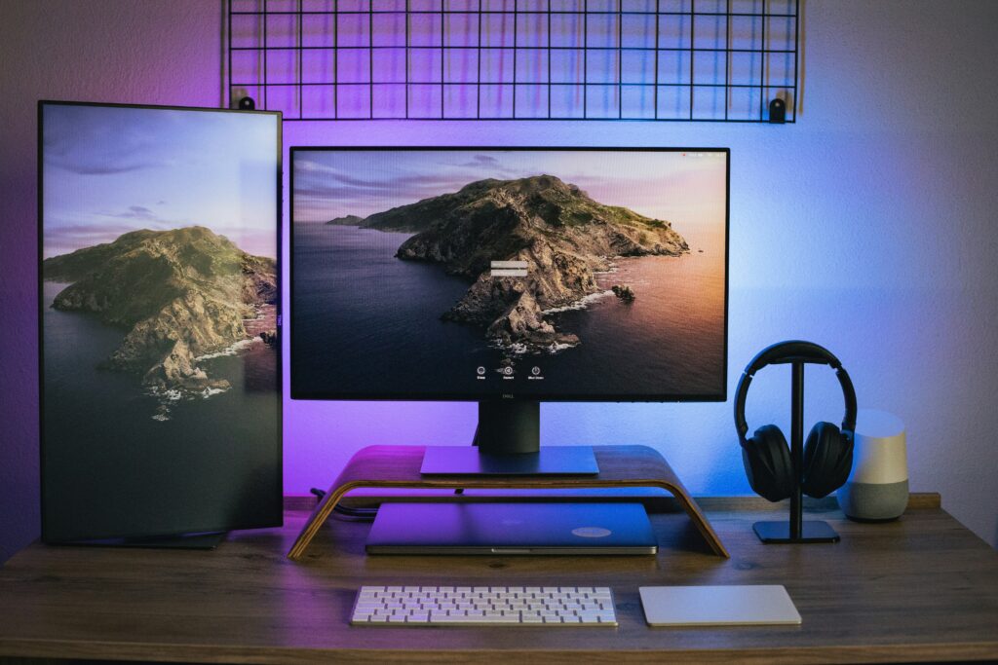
In this picture, how far from the camera is the laptop lid?
183 centimeters

Is the gap between the camera and the black headphone stand smaller than 300 centimeters? Return a boolean.
true

camera to the headphone headband distance pls
186 centimeters

Can you estimate how far the black headphone stand seen at (796, 496) is from the white keyboard seen at (484, 607)?
45 centimeters

Is the white keyboard located more distant from the camera compared to the spot at pixel (891, 513)? Return a boolean.
false

